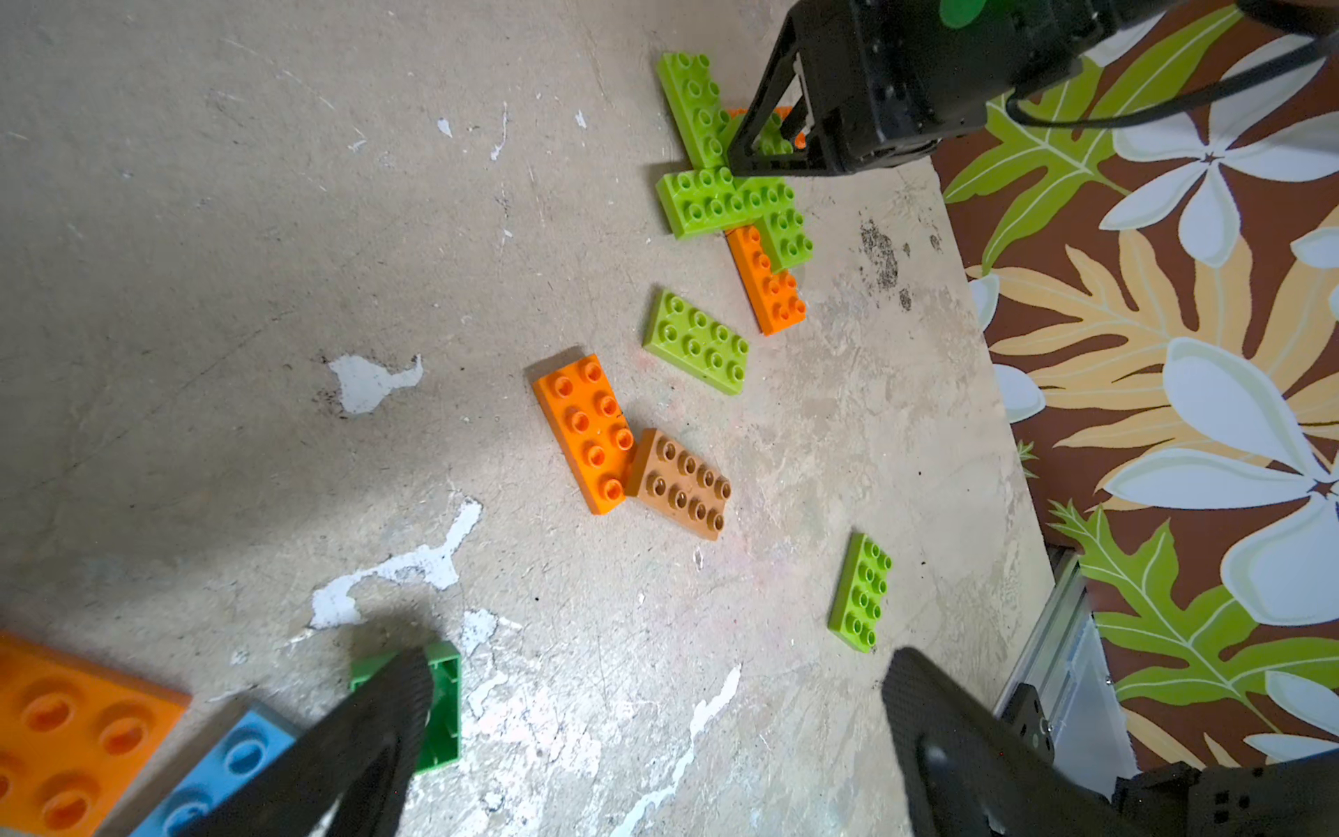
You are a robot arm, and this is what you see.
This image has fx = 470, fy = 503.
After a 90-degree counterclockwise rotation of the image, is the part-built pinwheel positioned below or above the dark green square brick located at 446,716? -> above
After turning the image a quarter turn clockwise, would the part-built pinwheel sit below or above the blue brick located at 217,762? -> below
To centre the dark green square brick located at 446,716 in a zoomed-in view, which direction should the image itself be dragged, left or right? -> right
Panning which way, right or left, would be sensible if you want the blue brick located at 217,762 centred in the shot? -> left
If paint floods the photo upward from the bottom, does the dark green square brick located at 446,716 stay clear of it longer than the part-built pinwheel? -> no
